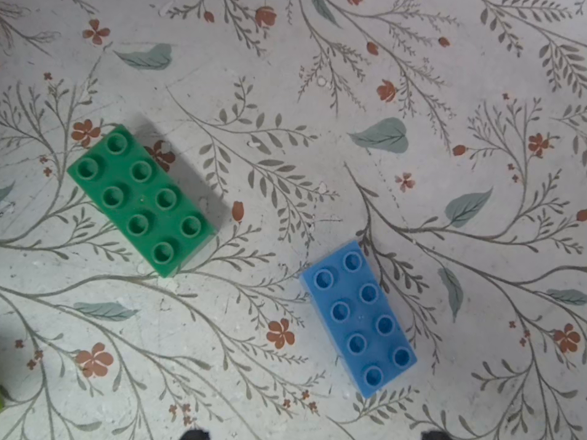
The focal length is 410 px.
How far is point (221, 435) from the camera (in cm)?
20.3
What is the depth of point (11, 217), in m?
0.199
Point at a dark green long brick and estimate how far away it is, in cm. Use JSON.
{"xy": [140, 199], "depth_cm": 19.0}
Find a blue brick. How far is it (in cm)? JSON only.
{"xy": [357, 317], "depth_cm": 20.0}
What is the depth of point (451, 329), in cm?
22.8
